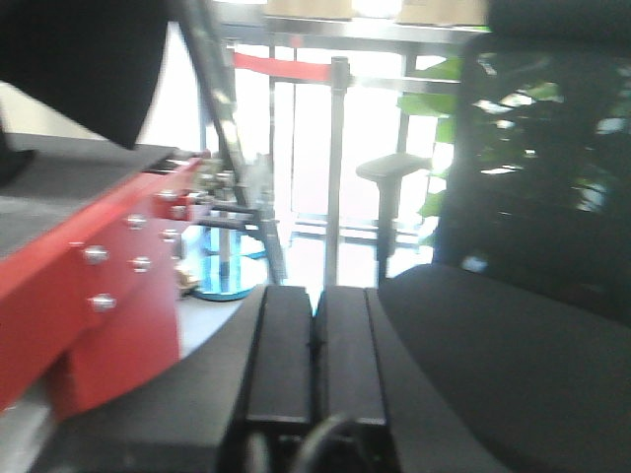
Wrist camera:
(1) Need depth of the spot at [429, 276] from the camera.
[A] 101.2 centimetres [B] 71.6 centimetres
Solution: [A] 101.2 centimetres
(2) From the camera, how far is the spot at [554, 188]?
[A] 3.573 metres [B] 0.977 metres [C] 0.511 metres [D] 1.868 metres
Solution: [B] 0.977 metres
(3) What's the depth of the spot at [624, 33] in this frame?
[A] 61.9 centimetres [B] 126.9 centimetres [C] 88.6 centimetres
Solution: [C] 88.6 centimetres
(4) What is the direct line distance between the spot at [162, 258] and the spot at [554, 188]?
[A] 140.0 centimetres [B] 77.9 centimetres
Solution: [B] 77.9 centimetres
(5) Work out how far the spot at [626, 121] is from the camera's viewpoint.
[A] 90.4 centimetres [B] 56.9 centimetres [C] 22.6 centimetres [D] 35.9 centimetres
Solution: [A] 90.4 centimetres
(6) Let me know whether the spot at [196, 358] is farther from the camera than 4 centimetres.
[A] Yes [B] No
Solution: [A] Yes
